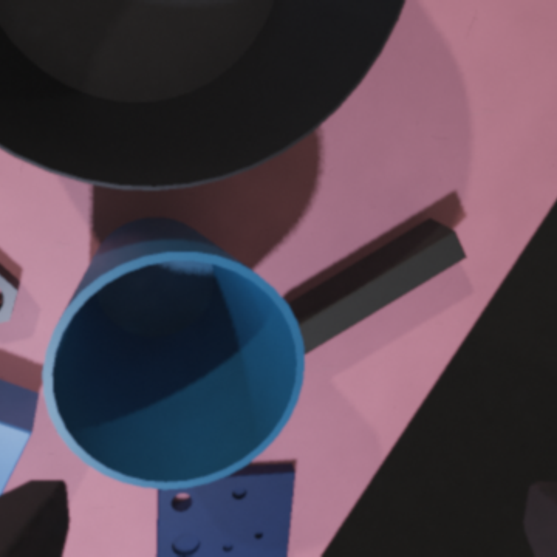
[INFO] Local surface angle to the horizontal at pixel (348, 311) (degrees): 0
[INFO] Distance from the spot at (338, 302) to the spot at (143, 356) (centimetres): 9.5
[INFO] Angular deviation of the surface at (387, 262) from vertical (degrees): 1
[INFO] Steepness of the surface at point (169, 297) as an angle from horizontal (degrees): 0
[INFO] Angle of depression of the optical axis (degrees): 66
